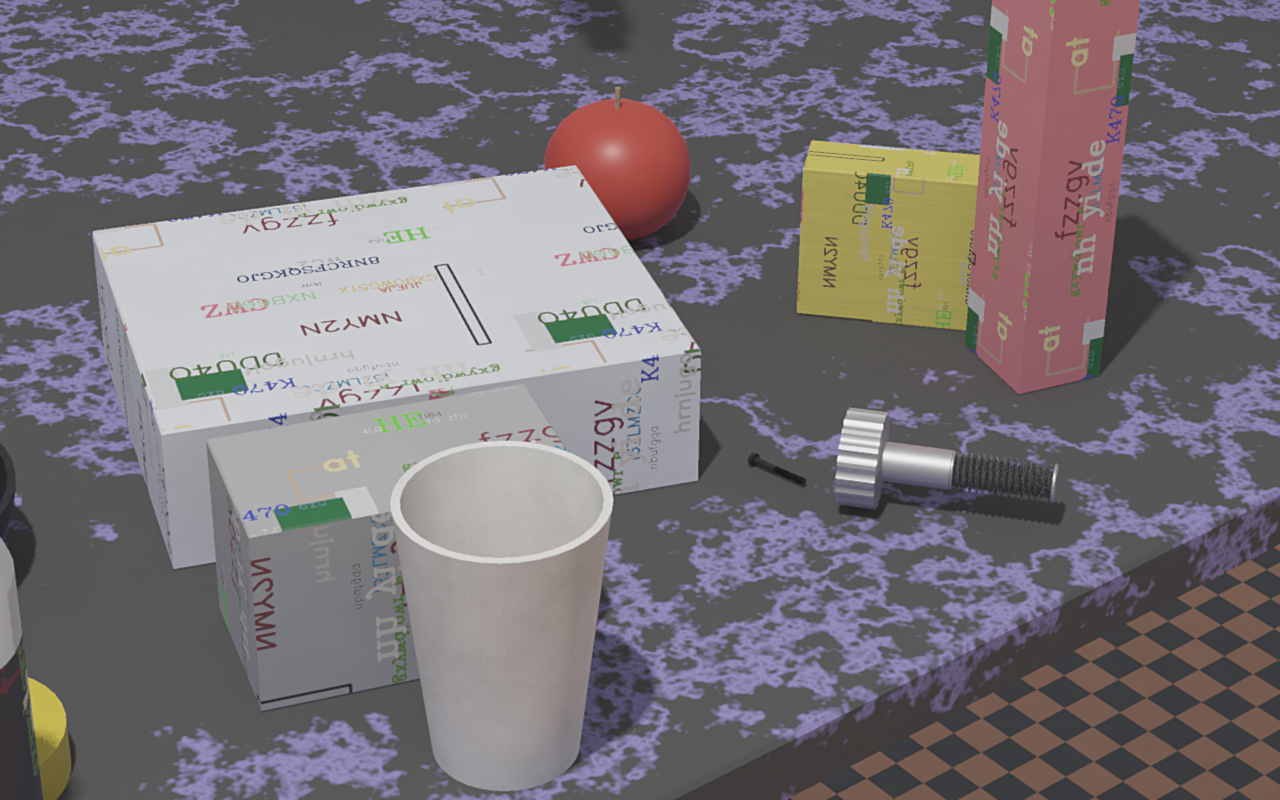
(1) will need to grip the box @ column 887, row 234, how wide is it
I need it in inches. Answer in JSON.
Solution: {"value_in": 2.9}
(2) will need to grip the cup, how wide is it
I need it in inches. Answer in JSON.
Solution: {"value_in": 2.5}
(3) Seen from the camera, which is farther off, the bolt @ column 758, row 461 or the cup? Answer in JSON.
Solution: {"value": "bolt"}
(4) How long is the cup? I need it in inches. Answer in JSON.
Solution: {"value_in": 4.6}
